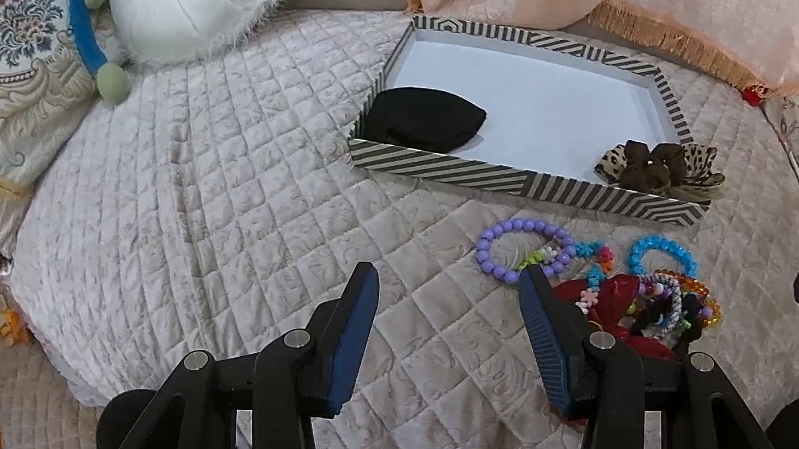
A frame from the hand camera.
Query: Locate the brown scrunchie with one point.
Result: x=650, y=164
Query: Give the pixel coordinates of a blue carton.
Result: not visible
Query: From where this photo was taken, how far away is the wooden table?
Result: can't see any wooden table
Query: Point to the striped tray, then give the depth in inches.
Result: x=440, y=164, 10.9 inches
